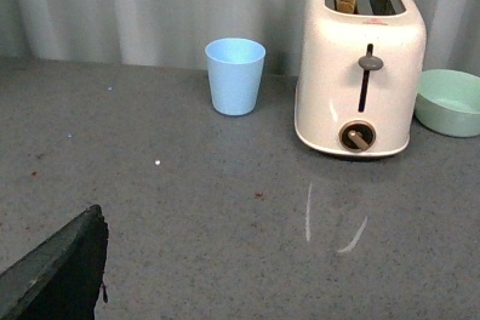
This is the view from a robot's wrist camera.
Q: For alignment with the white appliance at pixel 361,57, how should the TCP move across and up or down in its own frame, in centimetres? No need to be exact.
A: right 9 centimetres; down 11 centimetres
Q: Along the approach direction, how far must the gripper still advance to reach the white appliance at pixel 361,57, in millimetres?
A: 368 millimetres
